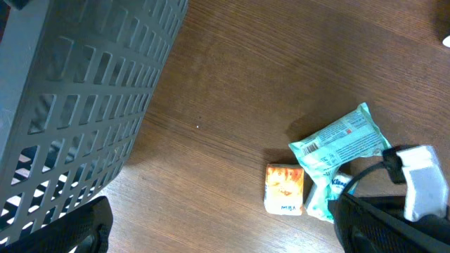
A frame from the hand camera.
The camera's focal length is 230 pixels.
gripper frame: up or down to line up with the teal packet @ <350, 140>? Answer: Down.
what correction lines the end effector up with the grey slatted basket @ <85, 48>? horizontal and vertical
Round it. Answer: 0.09 m to the left, 0.05 m up.
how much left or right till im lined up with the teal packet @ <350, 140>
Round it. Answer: 0.17 m to the right.
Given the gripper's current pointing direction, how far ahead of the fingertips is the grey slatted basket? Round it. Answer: 0.09 m.
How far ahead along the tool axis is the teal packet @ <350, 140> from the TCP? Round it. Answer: 0.21 m.
